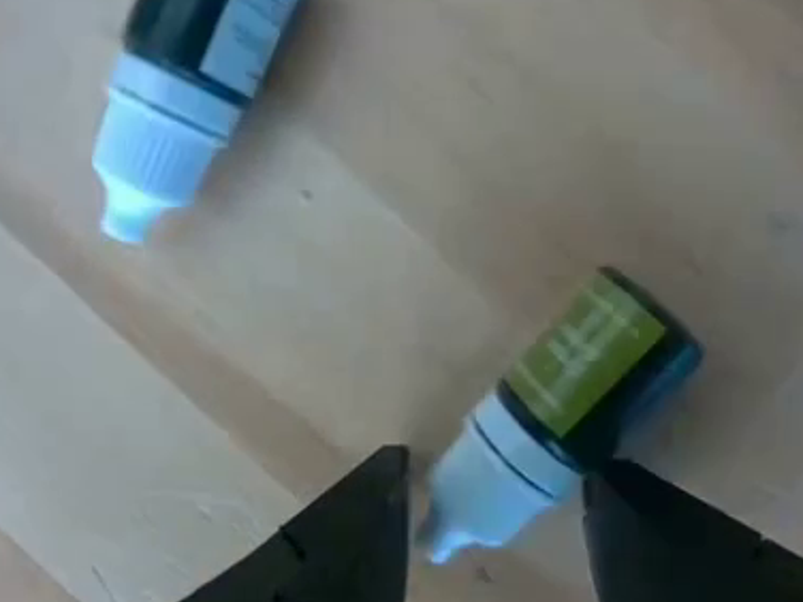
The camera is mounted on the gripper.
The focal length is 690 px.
Would a coin placed midway between the green-labelled bottle seen at (581,374) and the dark green bottle seen at (189,65) be on the left of the dark green bottle seen at (189,65) in the photo?
Answer:
no
With y pointing up, when moving the mouse from the green-labelled bottle seen at (581,374) to the dark green bottle seen at (189,65), is the vertical offset negative or positive?
Answer:
positive
To stop the green-labelled bottle seen at (581,374) from being pushed sideways into the dark green bottle seen at (189,65), which side of the green-labelled bottle seen at (581,374) should a stopper go on, left or right, as the camera sees it?
Answer:
left
